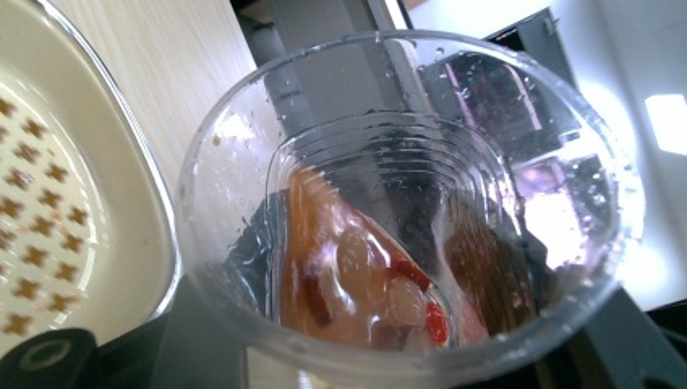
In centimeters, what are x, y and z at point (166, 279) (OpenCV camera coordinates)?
(-6.9, 3.3, 13.8)

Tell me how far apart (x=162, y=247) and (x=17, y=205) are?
5.1 cm

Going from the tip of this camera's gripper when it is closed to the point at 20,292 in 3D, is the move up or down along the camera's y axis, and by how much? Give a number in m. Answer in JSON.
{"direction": "down", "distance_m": 0.025}

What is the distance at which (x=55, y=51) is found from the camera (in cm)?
13.7

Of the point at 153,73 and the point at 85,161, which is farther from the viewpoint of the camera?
the point at 153,73

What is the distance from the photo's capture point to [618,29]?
2.454 meters

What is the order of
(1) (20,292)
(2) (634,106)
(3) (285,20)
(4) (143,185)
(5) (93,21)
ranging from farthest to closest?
(2) (634,106) > (3) (285,20) > (5) (93,21) > (4) (143,185) > (1) (20,292)

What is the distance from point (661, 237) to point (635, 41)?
1.474 meters

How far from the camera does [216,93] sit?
42.4 cm

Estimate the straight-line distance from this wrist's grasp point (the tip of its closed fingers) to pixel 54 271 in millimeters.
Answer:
118

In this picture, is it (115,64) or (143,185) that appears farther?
(115,64)

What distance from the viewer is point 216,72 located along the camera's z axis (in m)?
0.436

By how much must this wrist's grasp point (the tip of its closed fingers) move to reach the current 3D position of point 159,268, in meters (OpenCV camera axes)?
(-0.082, 0.021, 0.027)

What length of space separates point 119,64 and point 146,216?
238mm

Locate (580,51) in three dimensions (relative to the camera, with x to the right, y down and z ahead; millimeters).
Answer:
(1737, -1050, 2536)

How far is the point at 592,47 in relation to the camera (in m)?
2.516

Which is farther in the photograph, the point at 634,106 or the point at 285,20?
the point at 634,106

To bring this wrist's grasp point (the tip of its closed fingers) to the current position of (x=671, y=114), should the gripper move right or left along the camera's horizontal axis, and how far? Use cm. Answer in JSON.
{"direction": "right", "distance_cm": 231.9}

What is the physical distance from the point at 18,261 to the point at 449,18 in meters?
2.699

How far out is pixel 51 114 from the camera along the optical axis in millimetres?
142

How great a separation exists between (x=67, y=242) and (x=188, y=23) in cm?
36.9

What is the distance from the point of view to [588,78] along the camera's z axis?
2.563 metres

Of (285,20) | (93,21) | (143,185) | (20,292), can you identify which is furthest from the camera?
(285,20)

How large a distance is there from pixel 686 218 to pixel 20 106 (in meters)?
3.648

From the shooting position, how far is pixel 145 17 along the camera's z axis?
357 mm

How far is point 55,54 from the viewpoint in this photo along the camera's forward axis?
0.449 feet

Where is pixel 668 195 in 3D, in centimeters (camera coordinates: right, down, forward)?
(242.9, -0.1, 259.8)
